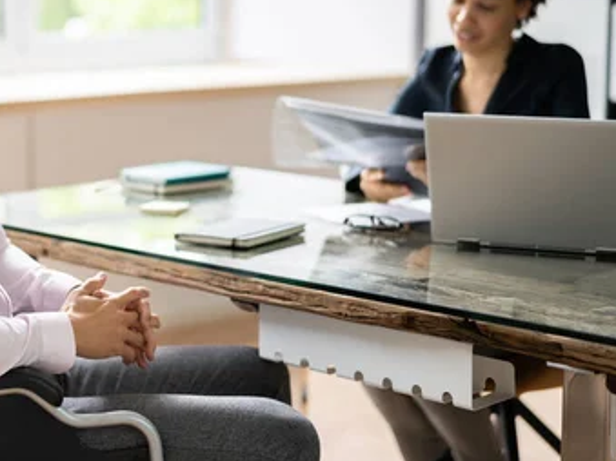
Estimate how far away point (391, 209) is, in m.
2.75
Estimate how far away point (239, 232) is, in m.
2.50
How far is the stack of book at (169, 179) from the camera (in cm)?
304.1
